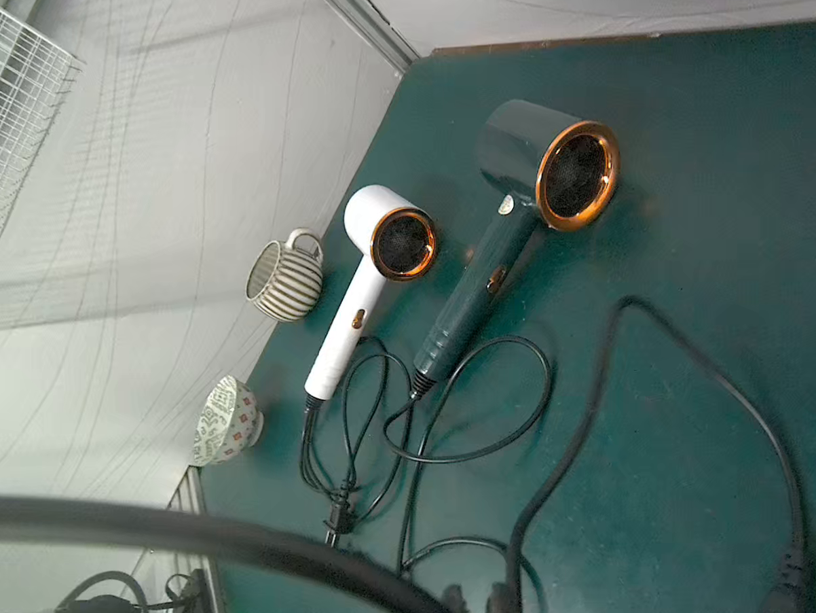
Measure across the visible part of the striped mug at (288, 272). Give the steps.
Real span ≈ 10.5 cm
Opposite edges: (258, 257), (321, 289)
Apparent span = √((321 - 258)² + (289 - 257)²) = 71 px
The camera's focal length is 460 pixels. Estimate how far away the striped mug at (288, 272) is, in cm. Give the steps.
Depth = focal length · real span / apparent span = 460 · 10.5 / 71 = 68.0 cm
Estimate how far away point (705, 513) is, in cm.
25.5
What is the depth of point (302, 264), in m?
0.654
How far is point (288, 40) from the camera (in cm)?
66.3
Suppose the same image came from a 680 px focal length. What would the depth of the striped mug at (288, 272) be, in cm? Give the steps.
Depth = focal length · real span / apparent span = 680 · 10.5 / 71 = 100.6 cm
